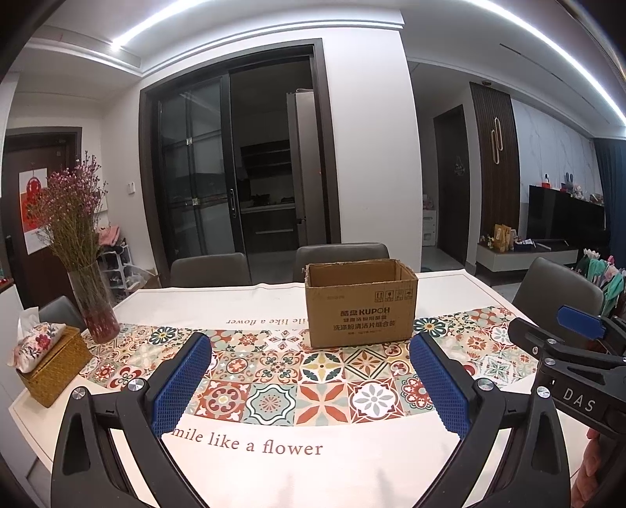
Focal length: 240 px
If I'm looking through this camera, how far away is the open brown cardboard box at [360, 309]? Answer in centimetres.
46.9
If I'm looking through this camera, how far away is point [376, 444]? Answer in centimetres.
27.1
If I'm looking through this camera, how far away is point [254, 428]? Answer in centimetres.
31.6
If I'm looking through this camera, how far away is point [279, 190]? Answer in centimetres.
369.9
